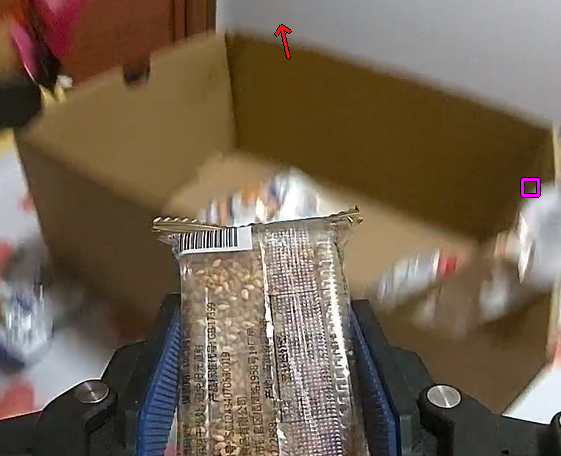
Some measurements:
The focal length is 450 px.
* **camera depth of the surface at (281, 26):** 206 cm.
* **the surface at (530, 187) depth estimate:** 28 cm.
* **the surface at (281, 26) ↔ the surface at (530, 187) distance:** 203 cm.
